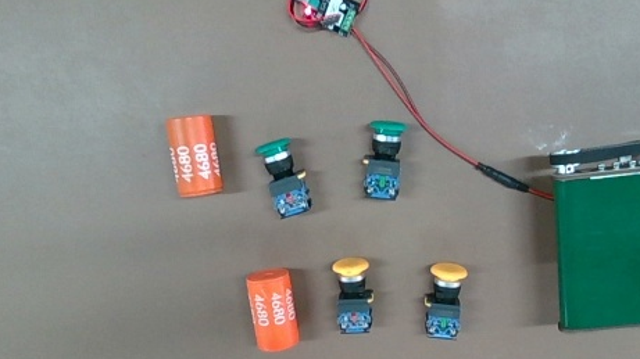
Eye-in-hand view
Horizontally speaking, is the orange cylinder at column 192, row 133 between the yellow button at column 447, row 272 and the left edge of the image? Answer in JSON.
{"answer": "yes"}
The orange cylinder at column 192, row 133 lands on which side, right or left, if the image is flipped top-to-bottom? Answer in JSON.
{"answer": "left"}
